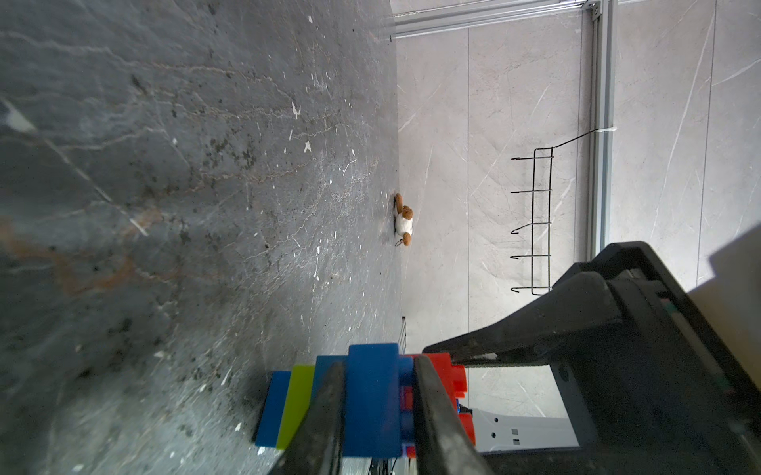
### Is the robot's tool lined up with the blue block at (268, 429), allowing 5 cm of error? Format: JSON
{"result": false}

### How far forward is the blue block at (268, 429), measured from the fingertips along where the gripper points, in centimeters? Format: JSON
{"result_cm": 1.3}

